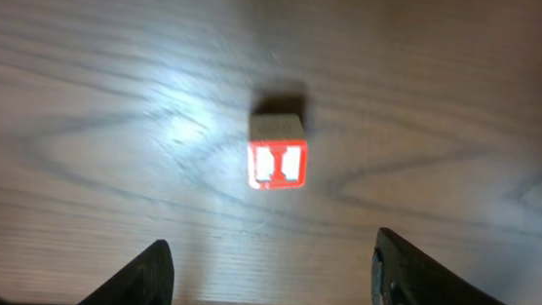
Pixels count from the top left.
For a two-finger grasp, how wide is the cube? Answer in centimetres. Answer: 2.9 cm
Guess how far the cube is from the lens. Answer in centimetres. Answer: 15.6 cm
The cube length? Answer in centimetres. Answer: 4.1 cm
